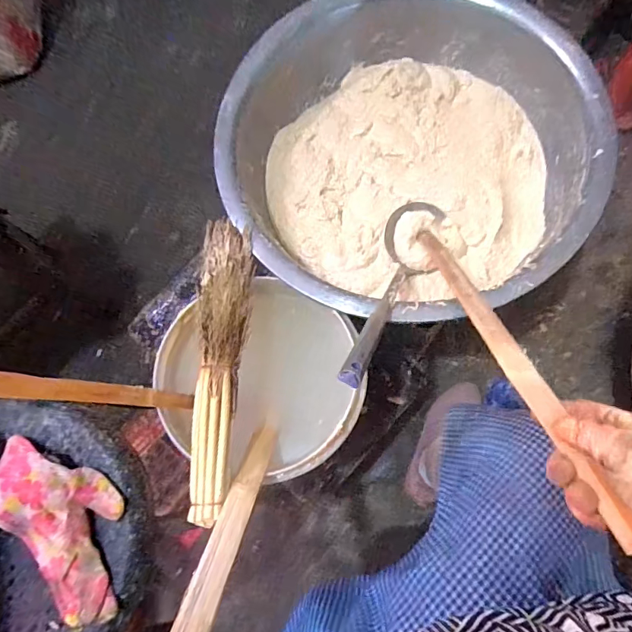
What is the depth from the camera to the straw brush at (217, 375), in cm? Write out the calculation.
Edges: (230, 221), (205, 529)
Physical size across the view ≈ 36.1 cm
Size in the image = √((230 - 205)² + (529 - 221)²) = 309 px
Focal length ≈ 440 px
Depth = focal length · physical size / size in the image = 440 · 36.1 / 309 = 51.4 cm
